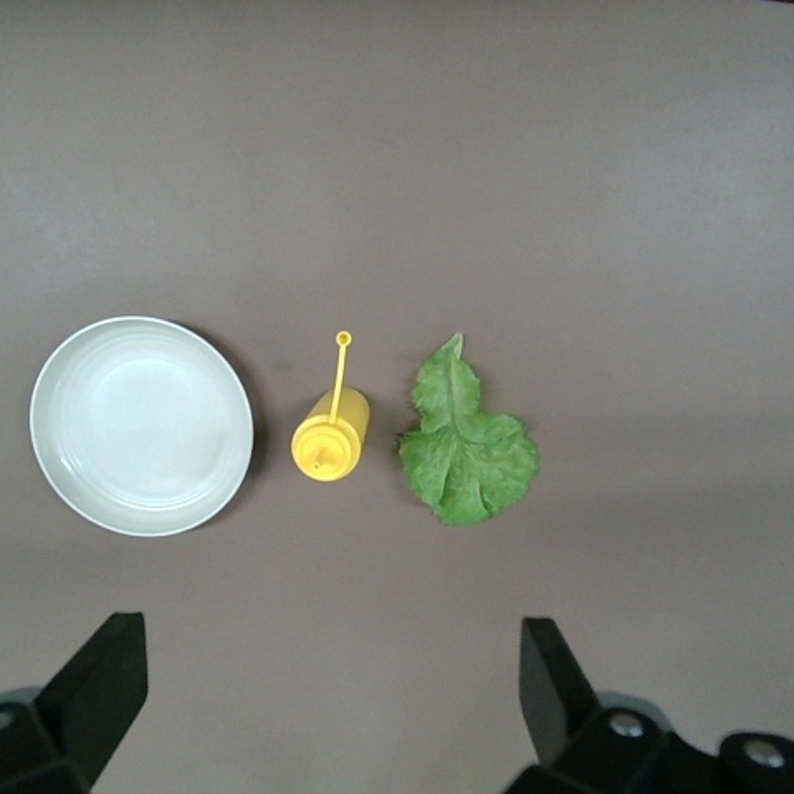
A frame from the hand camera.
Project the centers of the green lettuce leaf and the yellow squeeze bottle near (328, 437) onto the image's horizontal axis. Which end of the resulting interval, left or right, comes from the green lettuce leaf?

right

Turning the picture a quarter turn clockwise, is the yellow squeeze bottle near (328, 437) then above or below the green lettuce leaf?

above

